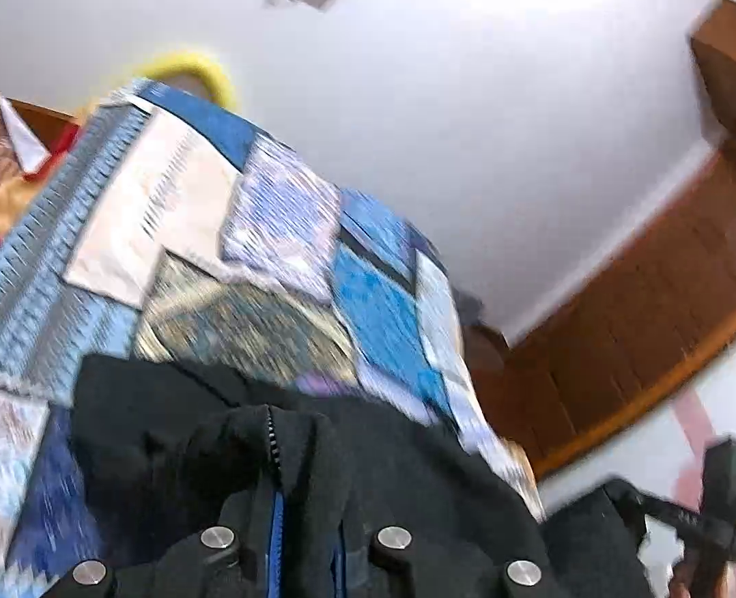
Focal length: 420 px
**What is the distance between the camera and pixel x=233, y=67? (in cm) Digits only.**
113.3

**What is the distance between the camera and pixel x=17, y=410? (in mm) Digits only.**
219

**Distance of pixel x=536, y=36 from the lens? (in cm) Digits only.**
124.2

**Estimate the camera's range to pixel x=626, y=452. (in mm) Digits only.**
1148

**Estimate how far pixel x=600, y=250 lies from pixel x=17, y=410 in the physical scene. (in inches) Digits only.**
98.2

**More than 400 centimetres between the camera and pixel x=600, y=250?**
Nope.

